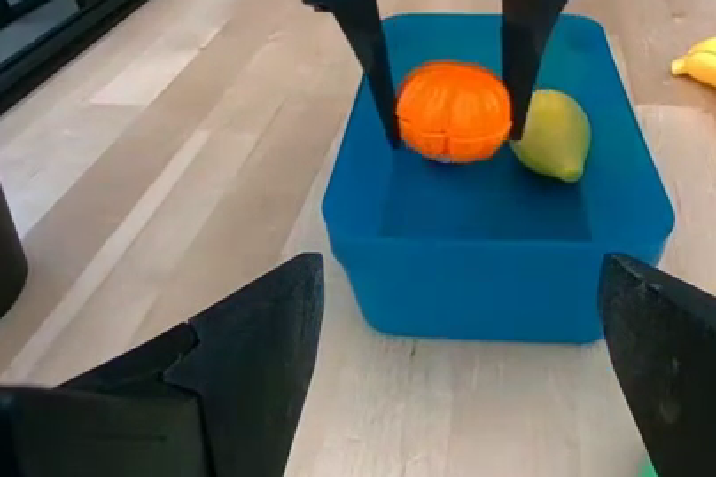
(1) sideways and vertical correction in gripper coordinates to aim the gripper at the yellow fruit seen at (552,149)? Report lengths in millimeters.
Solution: right: 61mm, down: 30mm
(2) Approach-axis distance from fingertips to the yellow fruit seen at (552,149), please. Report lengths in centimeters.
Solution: 18.7cm
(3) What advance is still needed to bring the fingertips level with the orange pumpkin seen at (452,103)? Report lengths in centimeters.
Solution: 14.3cm
